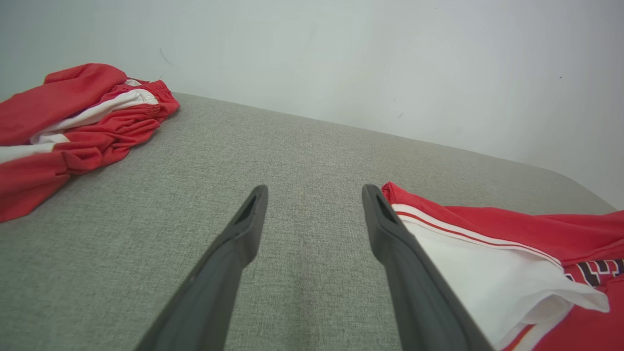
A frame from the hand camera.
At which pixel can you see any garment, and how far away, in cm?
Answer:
511,253, 19 cm
